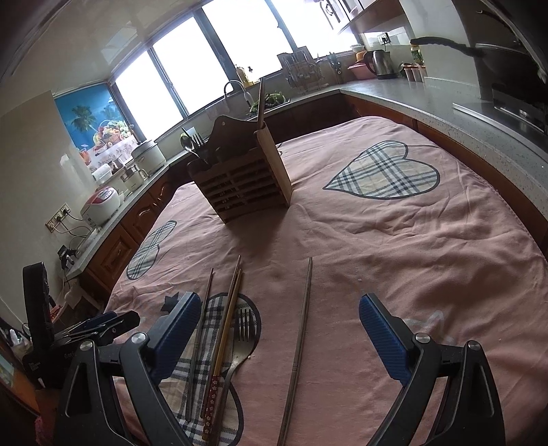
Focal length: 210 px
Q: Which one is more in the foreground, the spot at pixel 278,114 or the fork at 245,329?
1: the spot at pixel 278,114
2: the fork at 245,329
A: 2
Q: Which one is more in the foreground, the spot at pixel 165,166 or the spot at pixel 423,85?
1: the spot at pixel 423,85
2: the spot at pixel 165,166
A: 1
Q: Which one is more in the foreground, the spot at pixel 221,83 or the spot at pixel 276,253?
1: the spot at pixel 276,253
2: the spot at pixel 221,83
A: 1
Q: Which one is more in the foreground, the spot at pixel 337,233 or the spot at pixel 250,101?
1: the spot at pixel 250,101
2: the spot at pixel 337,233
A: 2
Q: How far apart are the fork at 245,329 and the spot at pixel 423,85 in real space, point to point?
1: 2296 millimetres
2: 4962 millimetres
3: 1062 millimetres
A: 3
